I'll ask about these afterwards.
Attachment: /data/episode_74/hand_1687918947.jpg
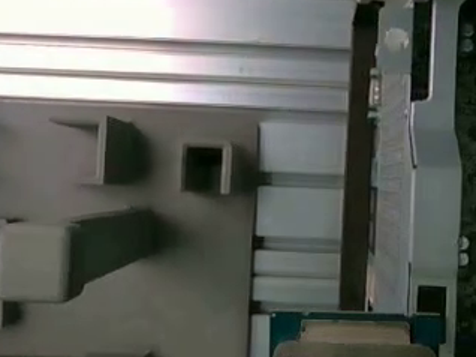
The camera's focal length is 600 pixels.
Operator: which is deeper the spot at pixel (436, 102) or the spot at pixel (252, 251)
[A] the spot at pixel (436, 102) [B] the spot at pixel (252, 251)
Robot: [B] the spot at pixel (252, 251)
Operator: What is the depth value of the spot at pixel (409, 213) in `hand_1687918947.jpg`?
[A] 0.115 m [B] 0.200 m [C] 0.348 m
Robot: [B] 0.200 m
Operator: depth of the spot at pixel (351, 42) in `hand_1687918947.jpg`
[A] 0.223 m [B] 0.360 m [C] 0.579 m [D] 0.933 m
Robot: [B] 0.360 m
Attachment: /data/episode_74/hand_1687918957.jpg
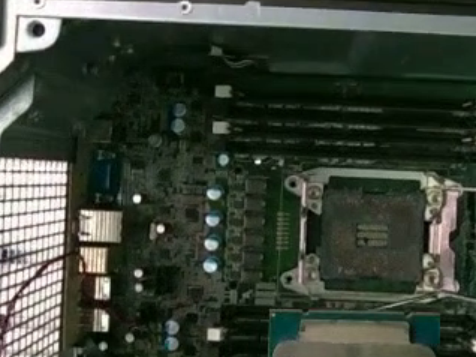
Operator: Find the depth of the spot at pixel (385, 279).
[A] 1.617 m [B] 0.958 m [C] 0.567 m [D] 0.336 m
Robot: [D] 0.336 m
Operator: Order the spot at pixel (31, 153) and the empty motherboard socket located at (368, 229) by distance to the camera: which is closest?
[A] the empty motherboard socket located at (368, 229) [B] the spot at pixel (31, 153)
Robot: [B] the spot at pixel (31, 153)
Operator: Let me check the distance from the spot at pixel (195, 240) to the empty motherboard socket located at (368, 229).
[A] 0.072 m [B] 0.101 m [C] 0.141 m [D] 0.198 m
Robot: [B] 0.101 m
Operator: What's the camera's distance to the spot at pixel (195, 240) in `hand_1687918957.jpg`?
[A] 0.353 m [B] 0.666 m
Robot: [A] 0.353 m
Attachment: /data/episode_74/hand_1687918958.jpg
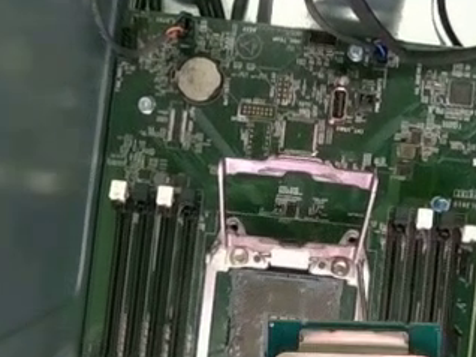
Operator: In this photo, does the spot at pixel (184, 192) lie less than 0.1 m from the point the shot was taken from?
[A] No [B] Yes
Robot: [A] No
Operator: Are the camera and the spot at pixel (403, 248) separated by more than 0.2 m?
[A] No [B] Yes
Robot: [B] Yes
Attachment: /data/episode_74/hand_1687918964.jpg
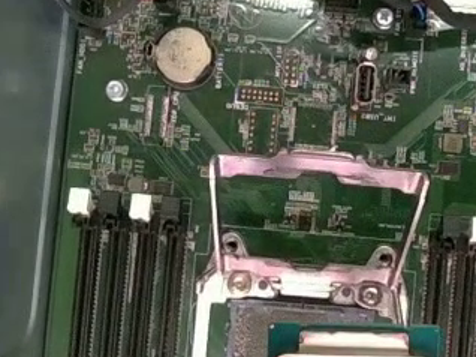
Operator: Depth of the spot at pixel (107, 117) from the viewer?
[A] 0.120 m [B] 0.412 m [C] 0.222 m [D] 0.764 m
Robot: [C] 0.222 m
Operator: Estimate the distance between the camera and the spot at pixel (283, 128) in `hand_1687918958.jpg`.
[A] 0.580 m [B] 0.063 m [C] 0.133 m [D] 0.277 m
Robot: [D] 0.277 m
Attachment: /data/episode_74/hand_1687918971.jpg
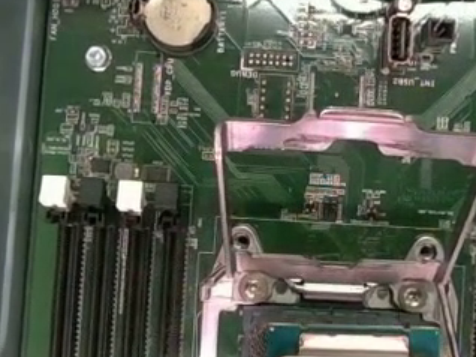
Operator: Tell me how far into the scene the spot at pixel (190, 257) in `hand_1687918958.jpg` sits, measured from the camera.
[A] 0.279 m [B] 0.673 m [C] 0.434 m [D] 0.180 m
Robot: [A] 0.279 m
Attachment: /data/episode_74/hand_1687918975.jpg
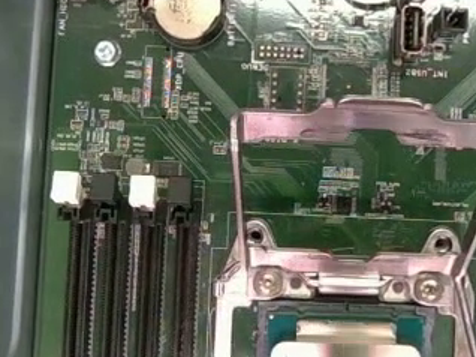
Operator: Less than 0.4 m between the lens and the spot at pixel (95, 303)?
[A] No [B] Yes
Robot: [B] Yes
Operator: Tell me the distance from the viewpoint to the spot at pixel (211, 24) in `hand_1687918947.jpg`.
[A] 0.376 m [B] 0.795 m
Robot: [A] 0.376 m
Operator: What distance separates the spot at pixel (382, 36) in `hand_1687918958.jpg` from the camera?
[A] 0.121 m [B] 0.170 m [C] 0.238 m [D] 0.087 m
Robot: [C] 0.238 m
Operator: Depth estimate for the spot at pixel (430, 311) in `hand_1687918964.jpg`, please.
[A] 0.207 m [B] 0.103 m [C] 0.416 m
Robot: [A] 0.207 m
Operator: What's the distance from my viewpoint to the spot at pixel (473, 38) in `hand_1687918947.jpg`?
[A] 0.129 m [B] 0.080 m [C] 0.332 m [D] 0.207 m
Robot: [C] 0.332 m
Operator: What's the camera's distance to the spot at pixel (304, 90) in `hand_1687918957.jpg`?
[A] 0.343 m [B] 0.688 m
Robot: [A] 0.343 m
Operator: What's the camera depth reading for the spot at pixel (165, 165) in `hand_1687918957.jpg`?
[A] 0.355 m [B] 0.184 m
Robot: [A] 0.355 m
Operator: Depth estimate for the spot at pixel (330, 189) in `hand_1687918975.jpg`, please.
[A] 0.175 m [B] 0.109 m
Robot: [A] 0.175 m
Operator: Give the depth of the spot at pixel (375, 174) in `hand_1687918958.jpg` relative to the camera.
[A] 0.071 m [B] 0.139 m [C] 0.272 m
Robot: [C] 0.272 m
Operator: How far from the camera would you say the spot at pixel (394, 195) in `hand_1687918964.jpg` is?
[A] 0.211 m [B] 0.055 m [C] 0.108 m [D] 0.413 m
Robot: [A] 0.211 m
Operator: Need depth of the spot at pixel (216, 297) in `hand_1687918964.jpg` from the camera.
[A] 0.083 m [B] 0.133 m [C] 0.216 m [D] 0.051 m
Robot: [C] 0.216 m
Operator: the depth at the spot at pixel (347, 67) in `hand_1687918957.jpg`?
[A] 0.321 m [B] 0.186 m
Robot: [A] 0.321 m
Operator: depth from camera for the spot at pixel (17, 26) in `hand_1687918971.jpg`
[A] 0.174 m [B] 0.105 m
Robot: [A] 0.174 m
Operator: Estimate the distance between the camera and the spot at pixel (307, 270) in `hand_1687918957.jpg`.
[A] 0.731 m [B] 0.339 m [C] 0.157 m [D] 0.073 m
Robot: [B] 0.339 m
